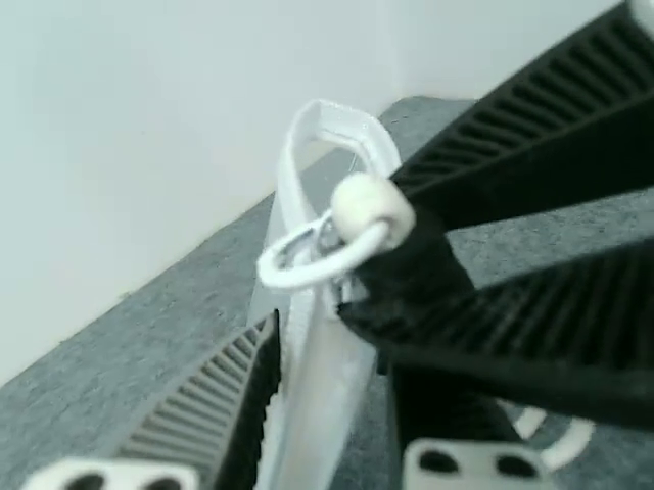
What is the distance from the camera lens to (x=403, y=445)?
77 mm

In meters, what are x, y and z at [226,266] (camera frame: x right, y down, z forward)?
(-0.101, 0.019, 0.465)

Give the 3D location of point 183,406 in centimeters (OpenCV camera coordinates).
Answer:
(-2.7, 3.0, 8.8)

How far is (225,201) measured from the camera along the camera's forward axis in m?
0.530

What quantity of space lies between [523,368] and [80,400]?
0.403 metres

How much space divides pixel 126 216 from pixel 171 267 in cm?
7.0

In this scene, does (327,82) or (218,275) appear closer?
(218,275)

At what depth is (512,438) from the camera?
0.257 feet

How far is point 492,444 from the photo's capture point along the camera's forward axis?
0.075 metres

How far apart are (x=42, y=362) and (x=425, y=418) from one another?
45.7cm

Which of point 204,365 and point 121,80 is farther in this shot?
point 121,80

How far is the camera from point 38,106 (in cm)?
38.0

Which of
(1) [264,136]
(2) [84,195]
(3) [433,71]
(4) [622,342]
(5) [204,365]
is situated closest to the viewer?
(4) [622,342]

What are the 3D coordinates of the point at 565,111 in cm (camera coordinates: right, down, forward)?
(4.0, -2.3, 7.8)

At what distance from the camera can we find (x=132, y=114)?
433mm

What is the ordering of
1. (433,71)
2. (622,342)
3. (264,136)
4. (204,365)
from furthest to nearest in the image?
(433,71)
(264,136)
(204,365)
(622,342)

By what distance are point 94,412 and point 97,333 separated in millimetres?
98

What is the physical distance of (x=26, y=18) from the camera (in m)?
0.357

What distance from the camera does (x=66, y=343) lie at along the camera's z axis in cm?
44.5

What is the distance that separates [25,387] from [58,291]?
0.292 ft

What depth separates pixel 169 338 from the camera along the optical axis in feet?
1.335

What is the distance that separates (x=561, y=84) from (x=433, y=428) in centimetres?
6.3
